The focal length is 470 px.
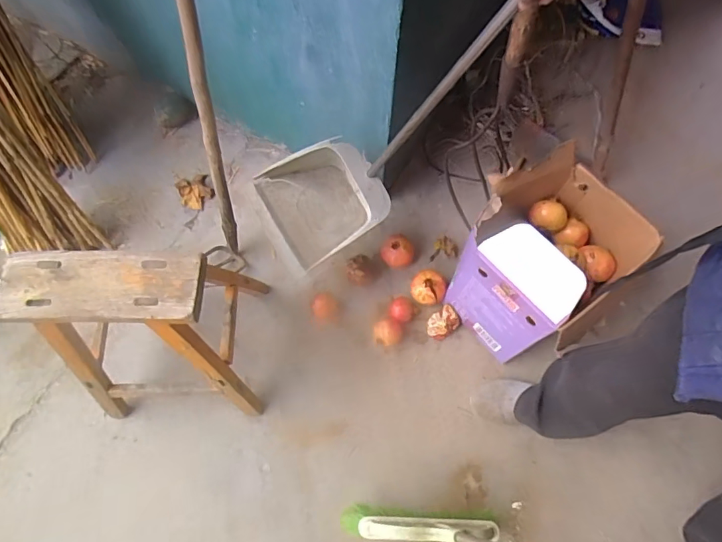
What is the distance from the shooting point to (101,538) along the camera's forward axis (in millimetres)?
1058

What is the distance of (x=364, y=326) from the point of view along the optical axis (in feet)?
4.113

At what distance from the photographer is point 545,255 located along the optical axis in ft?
2.980

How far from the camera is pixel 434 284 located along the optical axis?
1183 mm

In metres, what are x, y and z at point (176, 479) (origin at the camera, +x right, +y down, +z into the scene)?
(-0.434, 0.490, 1.100)

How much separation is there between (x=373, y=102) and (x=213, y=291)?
23.52 inches

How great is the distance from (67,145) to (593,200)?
4.803ft

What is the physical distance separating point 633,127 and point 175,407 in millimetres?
1603

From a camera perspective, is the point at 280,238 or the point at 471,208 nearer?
the point at 280,238

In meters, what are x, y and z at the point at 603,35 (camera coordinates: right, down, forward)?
(0.796, -0.772, 1.536)

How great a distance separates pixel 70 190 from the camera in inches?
56.73

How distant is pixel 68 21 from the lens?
147.3 centimetres

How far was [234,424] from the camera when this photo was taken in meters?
1.153

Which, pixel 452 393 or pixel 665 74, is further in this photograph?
pixel 665 74

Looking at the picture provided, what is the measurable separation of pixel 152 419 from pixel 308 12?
0.992 metres

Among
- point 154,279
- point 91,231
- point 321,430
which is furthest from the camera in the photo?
point 91,231

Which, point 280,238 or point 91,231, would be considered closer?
point 280,238

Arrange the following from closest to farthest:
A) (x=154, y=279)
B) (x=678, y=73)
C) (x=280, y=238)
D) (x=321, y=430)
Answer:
(x=154, y=279) → (x=280, y=238) → (x=321, y=430) → (x=678, y=73)

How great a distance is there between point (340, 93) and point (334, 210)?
0.843 feet

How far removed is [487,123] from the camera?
4.340ft

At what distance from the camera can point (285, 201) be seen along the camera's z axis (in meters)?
1.065

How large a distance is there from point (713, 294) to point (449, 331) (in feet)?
2.438

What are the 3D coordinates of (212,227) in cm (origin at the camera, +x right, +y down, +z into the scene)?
(-42.4, -12.4, 133.9)
